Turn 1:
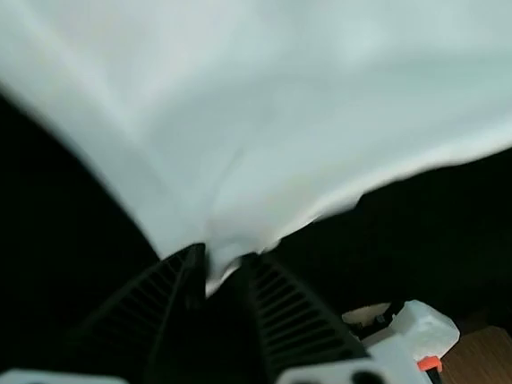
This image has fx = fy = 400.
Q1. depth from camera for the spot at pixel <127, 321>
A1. About 9.4 cm from the camera.

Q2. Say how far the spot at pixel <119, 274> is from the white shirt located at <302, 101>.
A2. Straight line: 10.8 cm.

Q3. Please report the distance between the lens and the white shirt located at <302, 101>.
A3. Around 14.8 cm.

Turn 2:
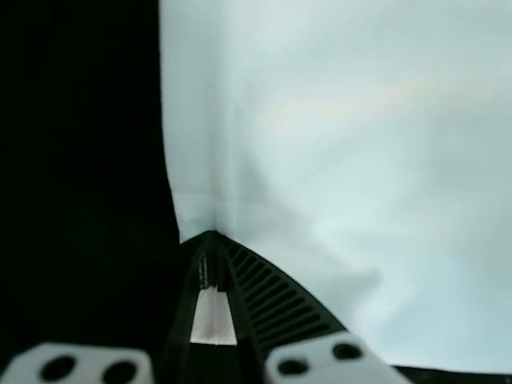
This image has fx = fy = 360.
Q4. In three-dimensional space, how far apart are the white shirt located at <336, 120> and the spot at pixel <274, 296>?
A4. It comes to 7.9 cm.

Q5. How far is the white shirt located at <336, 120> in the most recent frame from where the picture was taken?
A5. The camera is 14.9 cm from the white shirt located at <336, 120> in the most recent frame.

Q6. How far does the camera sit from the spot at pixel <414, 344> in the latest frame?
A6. It's about 17.9 cm away.

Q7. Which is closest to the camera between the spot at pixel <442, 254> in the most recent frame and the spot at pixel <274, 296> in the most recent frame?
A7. The spot at pixel <274, 296> in the most recent frame is the nearer one.

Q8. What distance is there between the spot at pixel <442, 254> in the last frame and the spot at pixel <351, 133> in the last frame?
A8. About 7.3 cm, straight-line.

